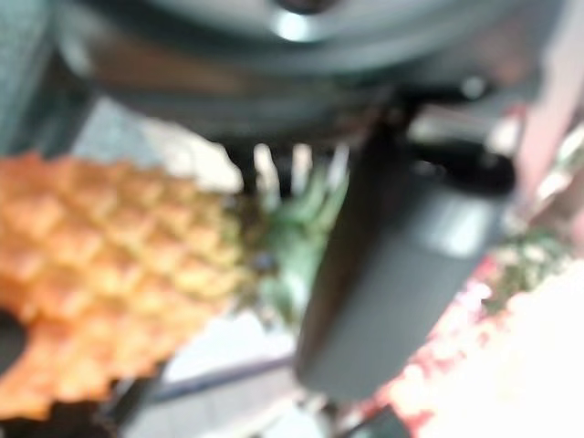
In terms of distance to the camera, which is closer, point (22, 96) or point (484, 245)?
point (484, 245)

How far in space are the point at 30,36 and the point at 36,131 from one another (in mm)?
67

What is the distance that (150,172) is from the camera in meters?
0.142

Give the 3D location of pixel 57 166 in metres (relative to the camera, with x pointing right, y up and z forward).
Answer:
(-0.105, 0.028, 0.119)

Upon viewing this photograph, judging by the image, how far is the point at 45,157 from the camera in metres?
0.213

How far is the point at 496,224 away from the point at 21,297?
17.5 cm

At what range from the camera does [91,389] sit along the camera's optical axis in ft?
0.413

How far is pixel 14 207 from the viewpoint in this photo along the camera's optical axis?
103 millimetres

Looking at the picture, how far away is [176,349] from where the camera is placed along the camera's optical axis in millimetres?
147

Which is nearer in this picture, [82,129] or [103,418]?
[103,418]

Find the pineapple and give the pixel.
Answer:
[101, 275]

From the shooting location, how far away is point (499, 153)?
122 millimetres

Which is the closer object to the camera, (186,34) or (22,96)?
(186,34)

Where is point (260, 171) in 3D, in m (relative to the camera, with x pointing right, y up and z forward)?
(-0.029, 0.040, 0.185)

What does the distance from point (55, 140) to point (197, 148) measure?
0.335ft

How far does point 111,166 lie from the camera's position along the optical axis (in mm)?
130

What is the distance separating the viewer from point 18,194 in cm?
10.5
